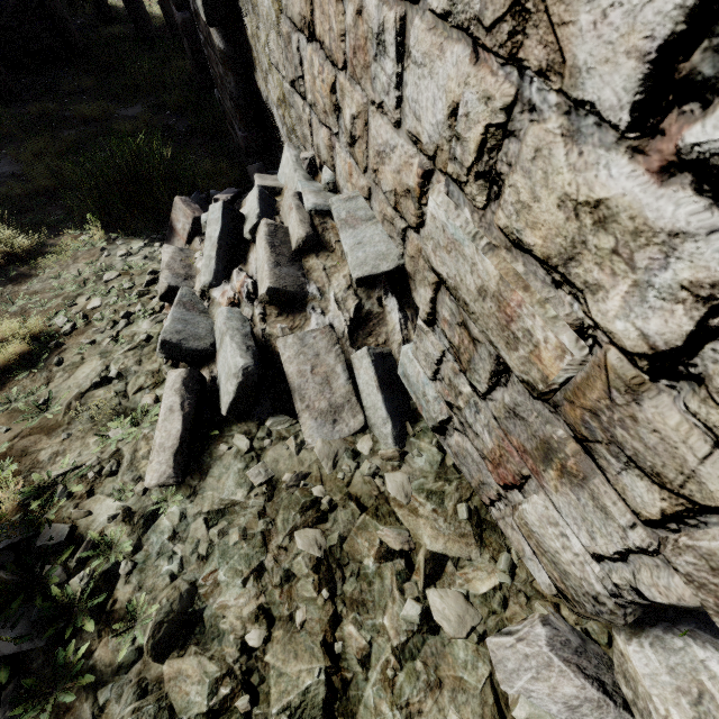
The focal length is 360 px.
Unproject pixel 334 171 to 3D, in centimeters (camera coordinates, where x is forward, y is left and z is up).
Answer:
(294, 21, 154)

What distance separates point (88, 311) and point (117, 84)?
29.5 feet

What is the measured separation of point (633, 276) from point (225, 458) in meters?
2.02

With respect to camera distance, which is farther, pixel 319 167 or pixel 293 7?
pixel 319 167

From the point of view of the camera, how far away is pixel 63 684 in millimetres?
1385

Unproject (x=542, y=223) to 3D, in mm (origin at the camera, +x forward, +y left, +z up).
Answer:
(852, -432, 323)

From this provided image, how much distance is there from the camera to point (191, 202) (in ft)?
11.6

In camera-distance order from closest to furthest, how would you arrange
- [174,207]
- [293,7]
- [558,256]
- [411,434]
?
[558,256]
[411,434]
[293,7]
[174,207]

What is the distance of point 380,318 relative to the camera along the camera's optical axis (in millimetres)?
2434

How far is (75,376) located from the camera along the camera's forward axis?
2.54 meters

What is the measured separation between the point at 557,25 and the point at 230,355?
6.34 feet

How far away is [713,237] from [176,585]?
212cm

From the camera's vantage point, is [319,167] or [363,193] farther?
[319,167]

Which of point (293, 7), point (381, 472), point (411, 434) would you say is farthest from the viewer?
point (293, 7)

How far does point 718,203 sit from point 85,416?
2940 millimetres

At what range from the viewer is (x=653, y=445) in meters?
0.80

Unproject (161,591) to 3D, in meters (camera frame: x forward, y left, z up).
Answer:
(1.61, 0.89, -1.04)

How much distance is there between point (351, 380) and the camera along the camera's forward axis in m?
2.24

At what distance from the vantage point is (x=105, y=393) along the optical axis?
242cm

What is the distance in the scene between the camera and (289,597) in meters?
1.59

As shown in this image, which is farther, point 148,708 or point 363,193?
point 363,193

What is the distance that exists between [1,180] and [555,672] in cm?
885

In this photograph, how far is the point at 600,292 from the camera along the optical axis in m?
0.78
